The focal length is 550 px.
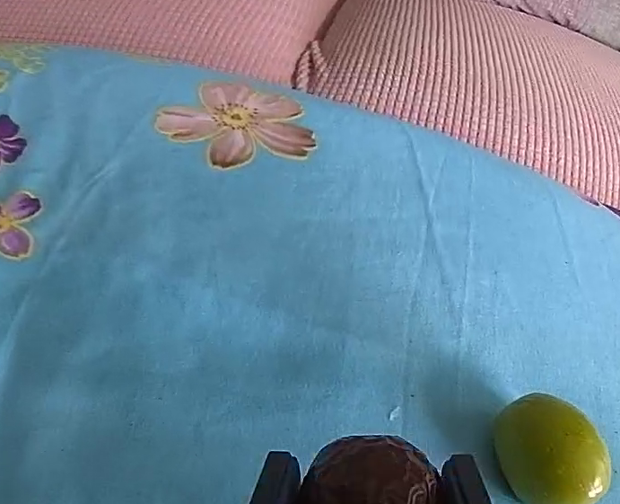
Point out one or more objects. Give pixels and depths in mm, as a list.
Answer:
- smooth green fruit (553, 454): 166 mm
- fuzzy turquoise cloth (86, 337): 188 mm

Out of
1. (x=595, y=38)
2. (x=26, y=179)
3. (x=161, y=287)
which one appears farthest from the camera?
(x=595, y=38)

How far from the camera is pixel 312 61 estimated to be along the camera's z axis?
457 millimetres

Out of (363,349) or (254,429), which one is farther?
(363,349)

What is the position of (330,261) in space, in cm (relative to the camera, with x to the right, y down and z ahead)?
(0.9, 0.4, 24.1)

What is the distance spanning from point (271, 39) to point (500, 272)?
294mm

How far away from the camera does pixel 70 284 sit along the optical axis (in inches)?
7.97

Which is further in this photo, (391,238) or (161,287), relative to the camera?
(391,238)

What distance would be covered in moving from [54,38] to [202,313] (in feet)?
0.973

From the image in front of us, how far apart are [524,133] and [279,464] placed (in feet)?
1.191

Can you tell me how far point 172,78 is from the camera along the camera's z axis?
318 mm

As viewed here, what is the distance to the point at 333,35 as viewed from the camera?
0.509 m

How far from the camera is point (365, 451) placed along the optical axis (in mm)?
106

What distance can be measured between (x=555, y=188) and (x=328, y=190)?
0.160 metres

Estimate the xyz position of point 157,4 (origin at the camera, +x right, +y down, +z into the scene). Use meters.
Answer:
(-0.131, -0.211, 0.421)

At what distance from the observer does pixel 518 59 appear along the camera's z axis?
1.596ft

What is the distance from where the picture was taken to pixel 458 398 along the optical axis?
0.205 meters

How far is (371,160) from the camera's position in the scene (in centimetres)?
30.0
